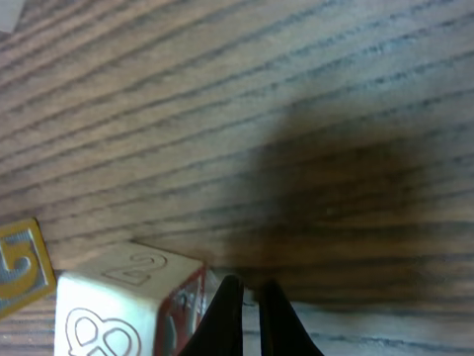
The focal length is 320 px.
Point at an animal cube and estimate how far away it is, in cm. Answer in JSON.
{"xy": [128, 312], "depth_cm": 8.0}
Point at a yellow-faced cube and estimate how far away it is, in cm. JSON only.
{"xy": [1, 277], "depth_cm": 10.5}
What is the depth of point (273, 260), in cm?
10.1
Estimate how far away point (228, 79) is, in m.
0.098
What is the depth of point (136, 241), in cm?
11.3
